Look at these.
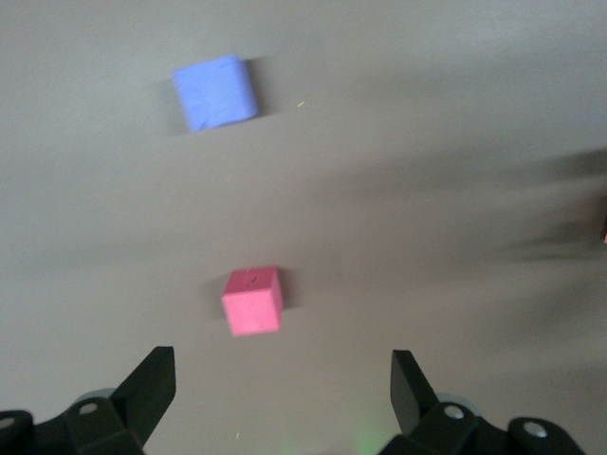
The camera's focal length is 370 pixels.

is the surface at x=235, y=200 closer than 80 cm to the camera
yes
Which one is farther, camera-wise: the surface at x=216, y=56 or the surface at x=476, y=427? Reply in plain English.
Of the surface at x=216, y=56 and the surface at x=476, y=427, the one with the larger depth is the surface at x=216, y=56.
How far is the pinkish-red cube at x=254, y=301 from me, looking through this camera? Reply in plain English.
The depth of the pinkish-red cube at x=254, y=301 is 44.2 cm.
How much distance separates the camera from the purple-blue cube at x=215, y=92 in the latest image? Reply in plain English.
In camera coordinates, the purple-blue cube at x=215, y=92 in the latest image has a depth of 35.1 cm.
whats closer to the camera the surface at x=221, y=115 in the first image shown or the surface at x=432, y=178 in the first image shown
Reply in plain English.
Weighing the surface at x=221, y=115 in the first image shown against the surface at x=432, y=178 in the first image shown for camera distance, the nearer is the surface at x=221, y=115 in the first image shown.
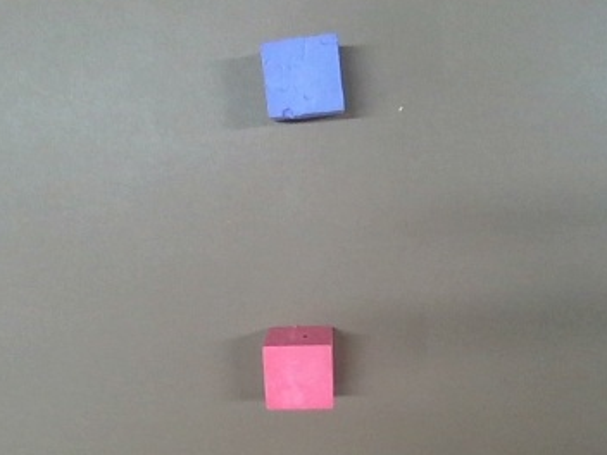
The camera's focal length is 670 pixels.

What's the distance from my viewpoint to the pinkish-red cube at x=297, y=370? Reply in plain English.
Relative to the camera, the pinkish-red cube at x=297, y=370 sits at a depth of 57.3 cm.
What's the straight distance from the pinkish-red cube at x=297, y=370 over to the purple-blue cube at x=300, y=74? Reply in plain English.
The segment joining the pinkish-red cube at x=297, y=370 and the purple-blue cube at x=300, y=74 has a length of 24.5 cm.
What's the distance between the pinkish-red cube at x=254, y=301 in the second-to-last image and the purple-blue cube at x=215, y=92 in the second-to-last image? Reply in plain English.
The pinkish-red cube at x=254, y=301 in the second-to-last image and the purple-blue cube at x=215, y=92 in the second-to-last image sit about 23.8 cm from each other.
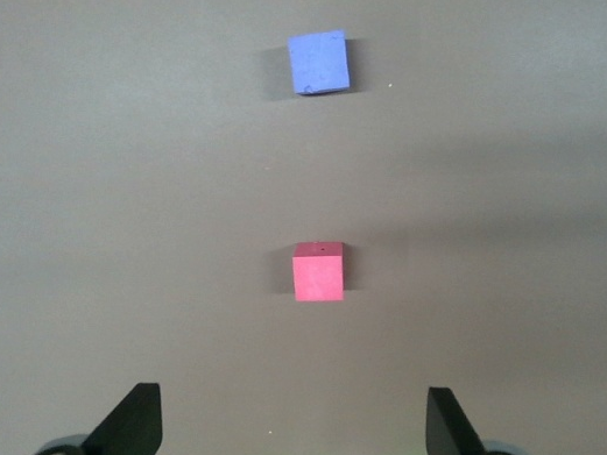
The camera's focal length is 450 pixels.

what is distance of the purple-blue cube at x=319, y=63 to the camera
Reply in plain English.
The distance from the camera to the purple-blue cube at x=319, y=63 comes out to 49.3 cm.
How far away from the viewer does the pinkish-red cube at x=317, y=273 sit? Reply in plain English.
The distance from the camera to the pinkish-red cube at x=317, y=273 comes out to 55.7 cm.
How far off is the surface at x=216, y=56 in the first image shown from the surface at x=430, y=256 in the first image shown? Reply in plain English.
The distance separating the surface at x=430, y=256 in the first image shown and the surface at x=216, y=56 in the first image shown is roughly 35.3 cm.
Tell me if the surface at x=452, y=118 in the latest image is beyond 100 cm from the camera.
no
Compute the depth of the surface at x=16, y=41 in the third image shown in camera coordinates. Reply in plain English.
The z-distance from the camera to the surface at x=16, y=41 in the third image shown is 57.4 cm.
